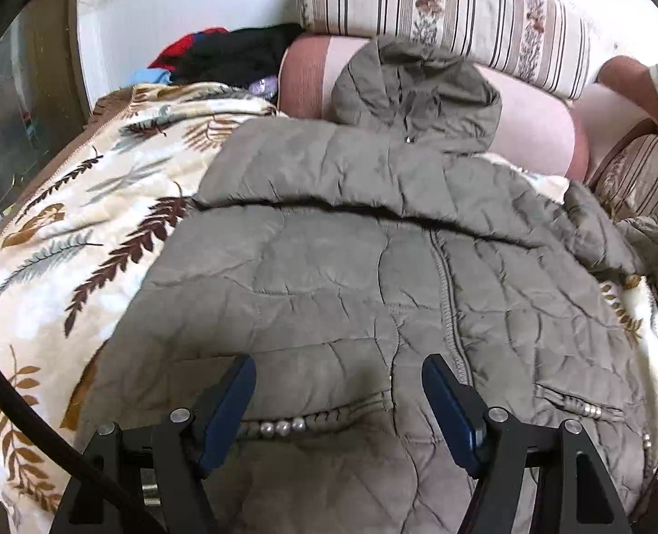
Operator: Of the two, the olive jacket near (341, 276) and the spot at (426, 478), which one is farther back? Tell me briefly.
Robot: The farther one is the olive jacket near (341, 276).
Operator: Find the distance between the spot at (179, 138) and the spot at (426, 478). [centimeters] Tell me briefly.
Robot: Around 56.9 cm, point to point.
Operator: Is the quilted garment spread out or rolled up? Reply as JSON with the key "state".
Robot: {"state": "spread out"}
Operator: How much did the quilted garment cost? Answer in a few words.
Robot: Can't tell from the photo.
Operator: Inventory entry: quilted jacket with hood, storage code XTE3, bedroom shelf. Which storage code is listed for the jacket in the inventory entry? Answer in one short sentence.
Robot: The storage code is XTE3.
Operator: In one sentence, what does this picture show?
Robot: A grey-green quilted jacket is spread out on a bed with leaf-patterned bedding and cushions behind it, while two black and blue gripper jaws reach in from the bottom.
Operator: In this photo, does the pink bolster near (537, 130) lie less than 100 cm from the point the shot was taken from?
Robot: Yes
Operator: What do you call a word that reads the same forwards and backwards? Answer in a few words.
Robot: A palindrome.
